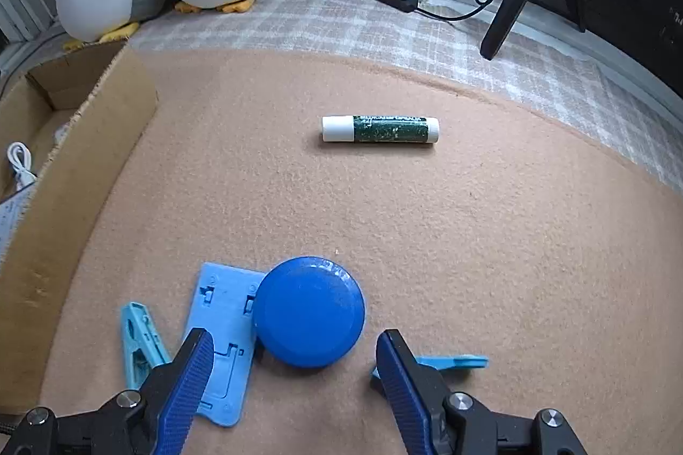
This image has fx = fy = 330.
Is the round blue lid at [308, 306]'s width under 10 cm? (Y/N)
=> Y.
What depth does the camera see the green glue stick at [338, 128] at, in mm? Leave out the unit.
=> 182
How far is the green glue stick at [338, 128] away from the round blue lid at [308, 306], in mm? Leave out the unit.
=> 105
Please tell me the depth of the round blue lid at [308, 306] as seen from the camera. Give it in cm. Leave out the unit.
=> 14.2
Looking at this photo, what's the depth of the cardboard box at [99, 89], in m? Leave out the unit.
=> 0.158
